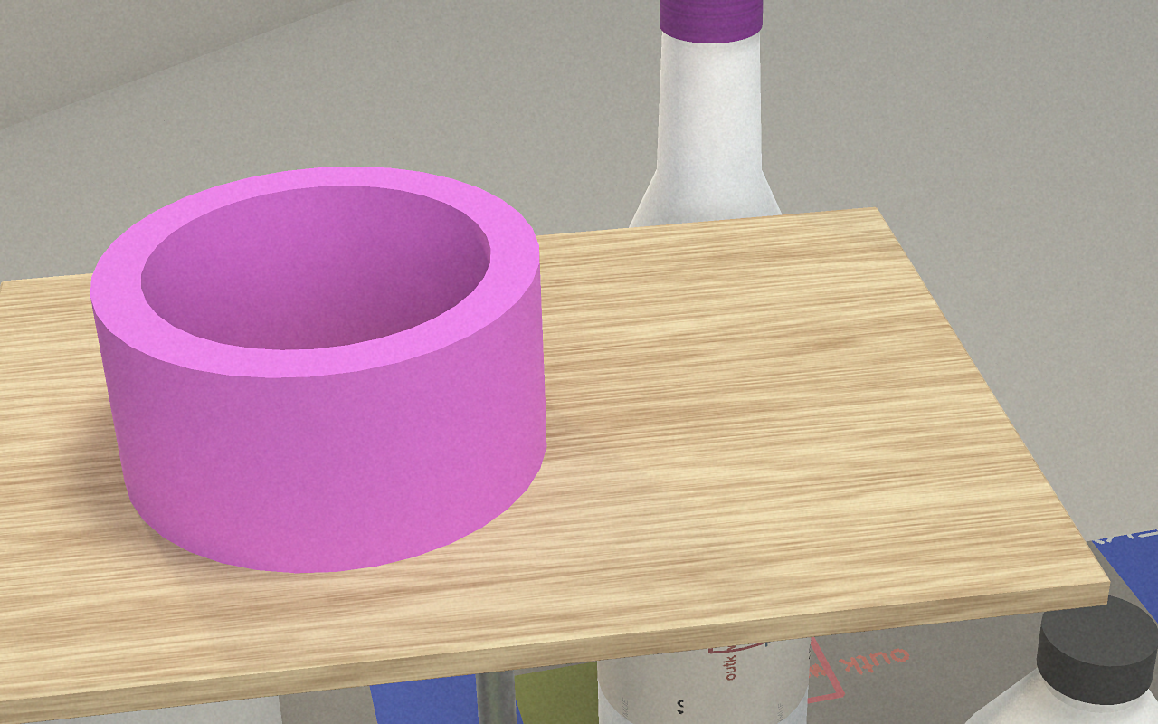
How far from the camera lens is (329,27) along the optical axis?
397.5cm

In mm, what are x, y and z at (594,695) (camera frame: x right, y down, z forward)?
(6, 129, 714)

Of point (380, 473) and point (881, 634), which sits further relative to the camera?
point (881, 634)

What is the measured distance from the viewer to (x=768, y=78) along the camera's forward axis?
367.3cm

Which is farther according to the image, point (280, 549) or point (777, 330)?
point (777, 330)

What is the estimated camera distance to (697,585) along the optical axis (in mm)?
380

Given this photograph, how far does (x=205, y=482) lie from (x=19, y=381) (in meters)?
0.100

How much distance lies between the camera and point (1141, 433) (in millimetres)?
2553

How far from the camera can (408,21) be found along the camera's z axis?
3996 mm

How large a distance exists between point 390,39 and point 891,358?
355.0 centimetres

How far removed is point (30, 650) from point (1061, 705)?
10.48 inches

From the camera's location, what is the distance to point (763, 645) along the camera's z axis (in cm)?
61.6

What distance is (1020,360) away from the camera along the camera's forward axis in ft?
8.946

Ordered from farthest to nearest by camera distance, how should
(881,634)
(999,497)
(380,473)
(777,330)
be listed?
(881,634)
(777,330)
(999,497)
(380,473)

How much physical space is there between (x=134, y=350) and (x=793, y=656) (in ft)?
1.055

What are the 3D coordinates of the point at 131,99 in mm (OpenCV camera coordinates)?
(-887, -521, 3663)

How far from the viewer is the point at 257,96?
12.004 feet

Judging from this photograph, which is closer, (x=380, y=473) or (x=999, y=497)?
(x=380, y=473)

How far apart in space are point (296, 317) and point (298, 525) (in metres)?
0.085

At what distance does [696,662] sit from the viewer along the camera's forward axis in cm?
61.5

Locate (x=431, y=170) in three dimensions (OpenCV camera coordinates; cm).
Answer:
(-26.6, -34.6, 334.3)

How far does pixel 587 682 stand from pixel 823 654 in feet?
0.310

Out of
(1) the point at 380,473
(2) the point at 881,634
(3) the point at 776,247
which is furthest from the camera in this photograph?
(2) the point at 881,634
